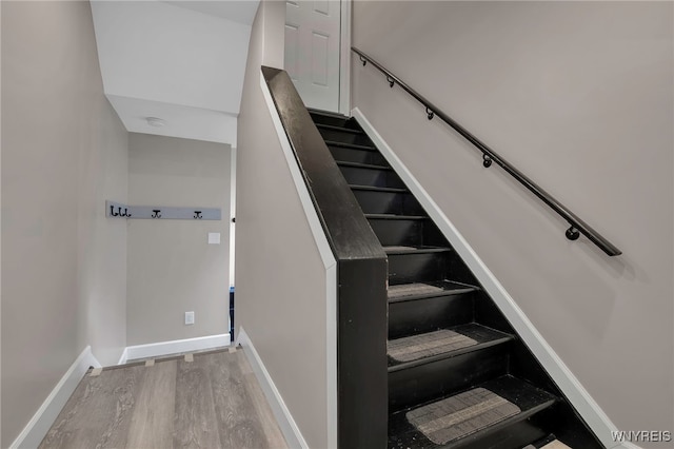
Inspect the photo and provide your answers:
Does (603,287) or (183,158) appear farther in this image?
(183,158)

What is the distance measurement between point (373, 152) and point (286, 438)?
2.06 m

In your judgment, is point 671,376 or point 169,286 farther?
point 169,286

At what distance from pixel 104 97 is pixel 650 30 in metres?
3.07

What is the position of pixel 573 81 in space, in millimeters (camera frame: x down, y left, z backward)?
(-617, -1023, -1358)

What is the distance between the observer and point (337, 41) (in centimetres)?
312

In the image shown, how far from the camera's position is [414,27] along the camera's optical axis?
7.37 ft

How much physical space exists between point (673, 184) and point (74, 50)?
2743 millimetres

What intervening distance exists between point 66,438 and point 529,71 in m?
2.64

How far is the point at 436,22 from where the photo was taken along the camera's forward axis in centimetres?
207

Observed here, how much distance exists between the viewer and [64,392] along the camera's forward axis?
60.4 inches

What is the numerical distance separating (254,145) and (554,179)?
1.67m

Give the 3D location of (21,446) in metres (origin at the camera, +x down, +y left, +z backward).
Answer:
(0.81, 1.15, -1.15)

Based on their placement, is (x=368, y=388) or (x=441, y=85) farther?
(x=441, y=85)

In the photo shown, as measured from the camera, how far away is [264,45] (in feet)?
6.39

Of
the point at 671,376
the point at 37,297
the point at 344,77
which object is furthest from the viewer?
the point at 344,77

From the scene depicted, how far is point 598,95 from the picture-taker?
128 centimetres

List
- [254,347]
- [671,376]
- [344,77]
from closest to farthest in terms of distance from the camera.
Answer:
[671,376]
[254,347]
[344,77]

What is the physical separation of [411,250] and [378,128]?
50.2 inches

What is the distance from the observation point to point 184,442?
4.25ft

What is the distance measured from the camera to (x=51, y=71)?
4.57 ft

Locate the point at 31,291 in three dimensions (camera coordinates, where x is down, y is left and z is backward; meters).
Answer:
(0.26, 1.21, -1.24)

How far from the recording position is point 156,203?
3.34 metres
